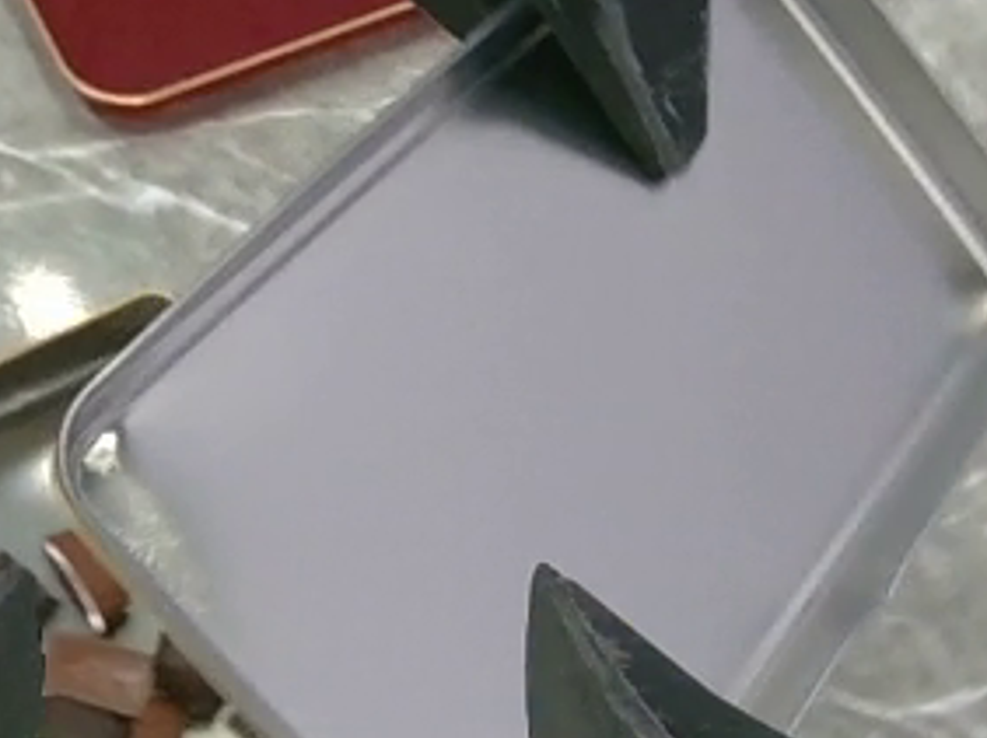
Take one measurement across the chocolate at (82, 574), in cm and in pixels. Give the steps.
Physical size ≈ 3.7 cm
Edge pixels: (53, 535), (120, 625)
Size in pixels = √((120 - 53)² + (625 - 535)²) = 112 px
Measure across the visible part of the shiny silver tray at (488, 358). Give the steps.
Physical size ≈ 12.4 cm
Edge pixels: (365, 140), (839, 650)
Size in pixels = √((839 - 365)² + (650 - 140)²) = 696 px
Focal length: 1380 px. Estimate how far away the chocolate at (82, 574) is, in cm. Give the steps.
Depth = focal length · physical size / size in pixels = 1380 · 3.7 / 112 = 45.6 cm
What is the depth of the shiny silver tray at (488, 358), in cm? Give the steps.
Depth = focal length · physical size / size in pixels = 1380 · 12.4 / 696 = 24.6 cm
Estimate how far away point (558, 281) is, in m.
0.246
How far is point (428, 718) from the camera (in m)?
0.216
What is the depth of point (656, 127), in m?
0.250
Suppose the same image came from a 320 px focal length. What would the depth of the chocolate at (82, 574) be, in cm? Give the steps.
Depth = focal length · physical size / size in pixels = 320 · 3.7 / 112 = 10.6 cm
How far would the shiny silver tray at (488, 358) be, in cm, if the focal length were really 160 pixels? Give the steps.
Depth = focal length · physical size / size in pixels = 160 · 12.4 / 696 = 2.9 cm
